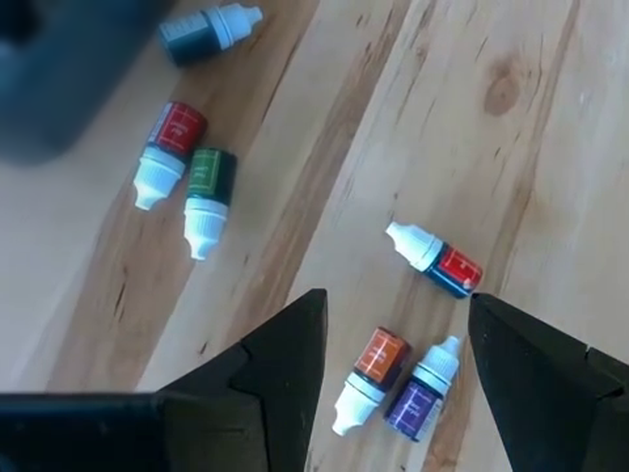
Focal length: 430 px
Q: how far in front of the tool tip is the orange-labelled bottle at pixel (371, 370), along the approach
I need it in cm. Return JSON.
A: {"estimate_cm": 5.6}
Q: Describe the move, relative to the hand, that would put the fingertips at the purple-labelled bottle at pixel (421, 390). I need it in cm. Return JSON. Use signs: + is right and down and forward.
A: {"right_cm": 1.3, "down_cm": 6.9, "forward_cm": 5.5}
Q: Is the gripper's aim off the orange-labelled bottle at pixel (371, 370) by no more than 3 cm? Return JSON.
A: {"estimate": false}
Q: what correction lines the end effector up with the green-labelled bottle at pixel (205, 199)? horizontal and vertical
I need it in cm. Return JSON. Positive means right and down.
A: {"right_cm": -8.0, "down_cm": -1.0}
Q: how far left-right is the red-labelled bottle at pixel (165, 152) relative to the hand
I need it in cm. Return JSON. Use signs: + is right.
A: {"right_cm": -9.7}
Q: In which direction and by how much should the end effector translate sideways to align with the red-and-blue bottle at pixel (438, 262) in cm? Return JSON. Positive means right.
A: {"right_cm": 2.2}
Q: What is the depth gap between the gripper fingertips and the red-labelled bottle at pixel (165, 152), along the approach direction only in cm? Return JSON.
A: {"estimate_cm": 8.6}
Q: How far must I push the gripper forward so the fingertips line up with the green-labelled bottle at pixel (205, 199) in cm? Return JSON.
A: {"estimate_cm": 7.9}
